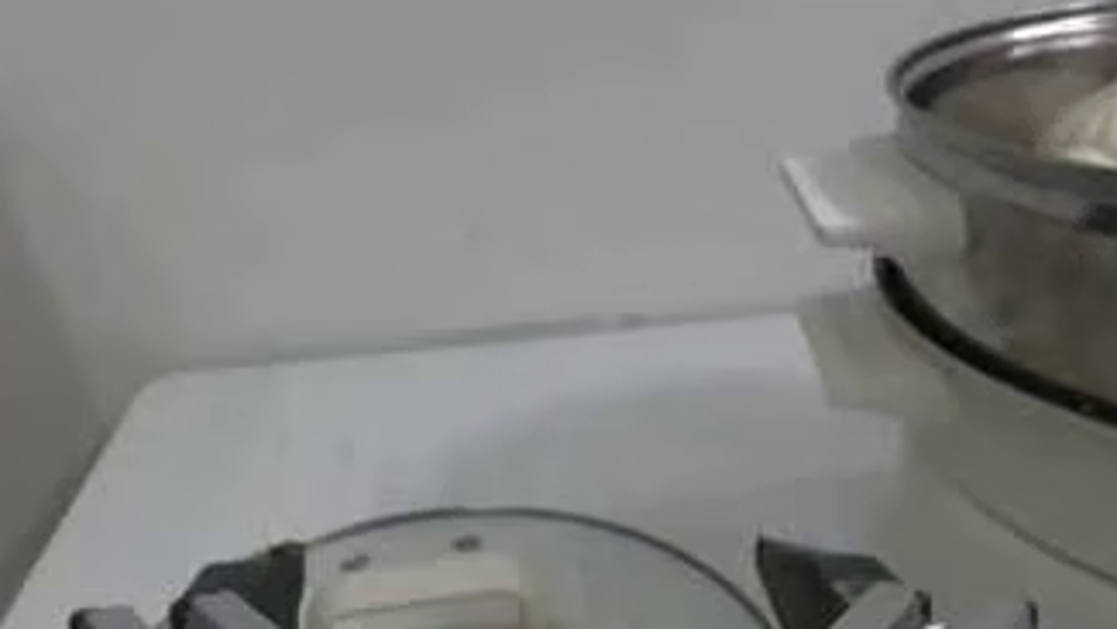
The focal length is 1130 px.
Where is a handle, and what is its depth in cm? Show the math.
Location: (881, 207)
Edges: (795, 199), (957, 199)
Size in pixels = 957 - 795 = 162 px
Actual size ≈ 5.3 cm
Depth = focal length · actual size / size in pixels = 1130 · 5.3 / 162 = 37.0 cm
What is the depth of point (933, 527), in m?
0.412
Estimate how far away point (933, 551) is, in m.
0.412
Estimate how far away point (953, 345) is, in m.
0.363
